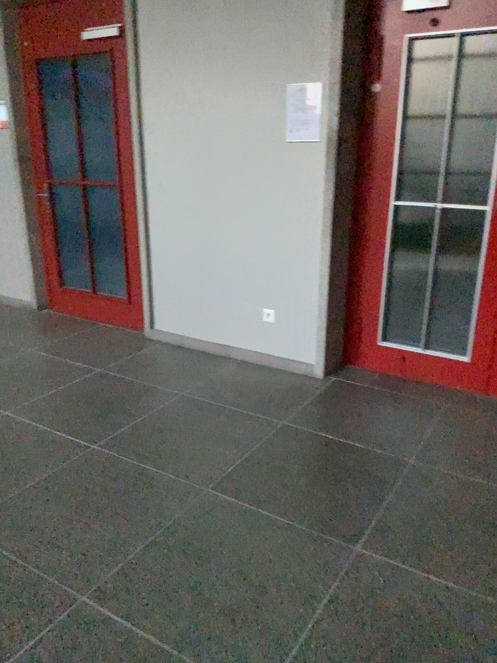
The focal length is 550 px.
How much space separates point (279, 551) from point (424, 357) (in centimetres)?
179

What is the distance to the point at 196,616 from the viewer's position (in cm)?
170

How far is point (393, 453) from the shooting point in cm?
260

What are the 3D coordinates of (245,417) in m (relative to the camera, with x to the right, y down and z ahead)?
(-0.01, 0.50, 2.95)

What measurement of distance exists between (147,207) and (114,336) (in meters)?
1.00

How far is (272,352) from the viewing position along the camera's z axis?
3.64 m

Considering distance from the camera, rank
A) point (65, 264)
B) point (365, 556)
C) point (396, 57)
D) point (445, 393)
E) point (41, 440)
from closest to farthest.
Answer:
point (365, 556), point (41, 440), point (396, 57), point (445, 393), point (65, 264)

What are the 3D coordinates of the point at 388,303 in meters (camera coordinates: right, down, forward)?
(0.87, -0.13, 3.41)

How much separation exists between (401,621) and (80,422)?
1.85m

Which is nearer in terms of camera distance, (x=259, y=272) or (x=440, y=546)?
(x=440, y=546)

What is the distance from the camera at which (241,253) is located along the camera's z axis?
3.57 meters

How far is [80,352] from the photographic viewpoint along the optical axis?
151 inches

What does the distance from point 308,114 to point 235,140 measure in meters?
0.51

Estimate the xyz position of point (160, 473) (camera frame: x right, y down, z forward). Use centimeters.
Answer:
(-39, 66, 244)

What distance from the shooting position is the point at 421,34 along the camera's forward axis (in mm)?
2889

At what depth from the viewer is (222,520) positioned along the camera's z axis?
214 centimetres

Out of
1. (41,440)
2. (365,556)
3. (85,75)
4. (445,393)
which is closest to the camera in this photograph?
(365,556)

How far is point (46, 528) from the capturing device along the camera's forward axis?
2.09 metres

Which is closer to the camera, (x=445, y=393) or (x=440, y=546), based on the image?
(x=440, y=546)

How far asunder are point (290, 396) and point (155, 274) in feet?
4.72

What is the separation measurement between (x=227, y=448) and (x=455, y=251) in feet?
5.53

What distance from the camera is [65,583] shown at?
6.01 feet

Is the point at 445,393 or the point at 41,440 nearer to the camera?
the point at 41,440
